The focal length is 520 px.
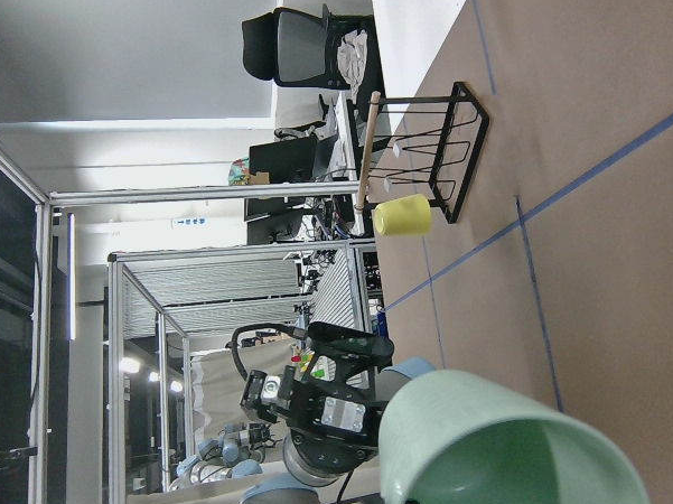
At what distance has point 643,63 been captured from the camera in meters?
0.508

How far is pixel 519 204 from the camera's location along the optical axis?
756 millimetres

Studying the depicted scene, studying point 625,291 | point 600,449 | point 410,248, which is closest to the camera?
point 600,449

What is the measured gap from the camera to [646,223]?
52.0 centimetres

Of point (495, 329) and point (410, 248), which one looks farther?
point (410, 248)

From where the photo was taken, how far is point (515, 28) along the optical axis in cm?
73.1

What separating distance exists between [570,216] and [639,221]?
4.50 inches

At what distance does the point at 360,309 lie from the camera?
2.192m

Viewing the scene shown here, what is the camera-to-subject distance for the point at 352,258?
220.8 centimetres

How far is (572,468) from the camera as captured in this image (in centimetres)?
20.7

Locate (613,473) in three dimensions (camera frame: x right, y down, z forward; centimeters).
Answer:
(10.3, 8.2, 19.0)

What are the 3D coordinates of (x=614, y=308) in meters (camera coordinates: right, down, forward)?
(0.312, 0.064, 0.576)

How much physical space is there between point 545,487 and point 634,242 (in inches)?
16.12

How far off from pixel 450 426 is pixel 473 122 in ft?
2.543

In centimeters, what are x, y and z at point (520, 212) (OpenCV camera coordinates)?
(27.0, -5.8, 75.7)

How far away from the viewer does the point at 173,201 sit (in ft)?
4.864

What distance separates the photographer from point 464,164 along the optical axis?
0.924m

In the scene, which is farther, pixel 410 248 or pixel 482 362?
pixel 410 248

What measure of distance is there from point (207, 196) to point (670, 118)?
1.215 meters

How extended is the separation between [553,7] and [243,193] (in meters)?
1.024

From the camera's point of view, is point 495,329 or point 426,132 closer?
point 495,329

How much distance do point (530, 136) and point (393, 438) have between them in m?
0.615

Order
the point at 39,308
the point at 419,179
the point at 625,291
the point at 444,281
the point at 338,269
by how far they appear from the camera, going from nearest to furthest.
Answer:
1. the point at 625,291
2. the point at 444,281
3. the point at 419,179
4. the point at 39,308
5. the point at 338,269
